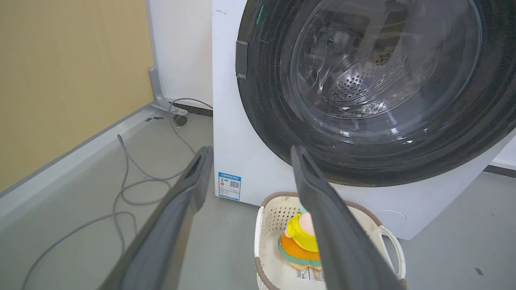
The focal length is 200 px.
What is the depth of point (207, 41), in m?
0.893
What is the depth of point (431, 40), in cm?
33.3
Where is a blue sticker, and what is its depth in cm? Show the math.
Position in the image: (230, 181)
Opposite edges: (218, 185), (240, 187)
Size in pixels = √((240 − 218)² + (187 − 185)²) = 22 px
Physical size ≈ 6.9 cm
Depth = focal length × physical size / size in pixels = 200 × 6.9 / 22 = 62.7 cm
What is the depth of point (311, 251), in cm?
47.8
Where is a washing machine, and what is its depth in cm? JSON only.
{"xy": [369, 81], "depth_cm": 40.4}
